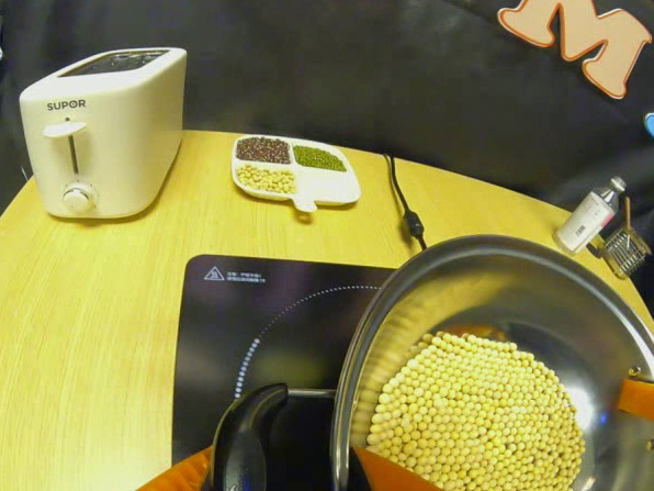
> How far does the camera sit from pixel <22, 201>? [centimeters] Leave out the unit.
29.4
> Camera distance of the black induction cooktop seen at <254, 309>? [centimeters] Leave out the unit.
21.4
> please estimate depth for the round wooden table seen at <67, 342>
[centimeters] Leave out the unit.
19.8
